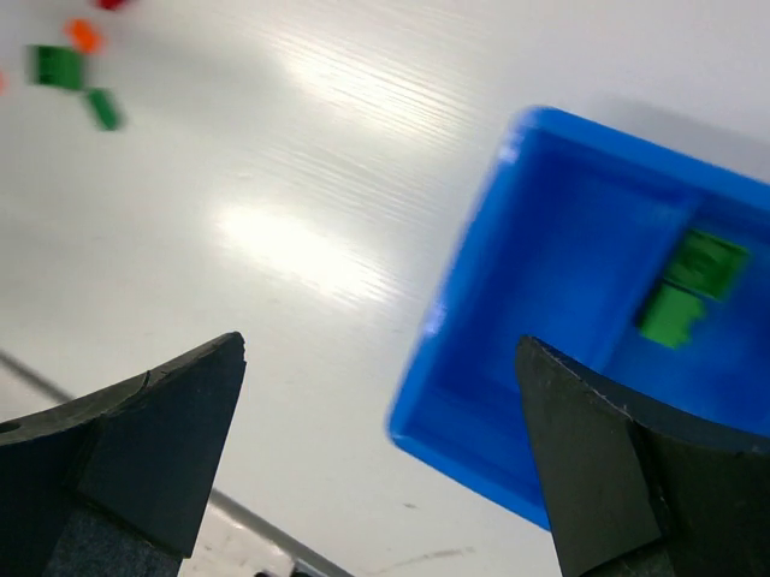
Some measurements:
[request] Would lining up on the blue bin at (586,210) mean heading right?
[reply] Yes
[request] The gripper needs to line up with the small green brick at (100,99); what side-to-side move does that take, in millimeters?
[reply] 244 mm to the left
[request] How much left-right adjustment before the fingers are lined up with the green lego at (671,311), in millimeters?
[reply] 158 mm to the right
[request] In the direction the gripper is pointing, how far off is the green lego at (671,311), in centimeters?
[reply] 7.5 cm
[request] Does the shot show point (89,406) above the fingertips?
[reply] No
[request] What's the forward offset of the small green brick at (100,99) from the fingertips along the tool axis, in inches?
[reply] 11.3 in
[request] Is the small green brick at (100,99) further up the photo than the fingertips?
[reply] Yes
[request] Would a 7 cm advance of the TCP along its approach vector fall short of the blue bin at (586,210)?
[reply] Yes
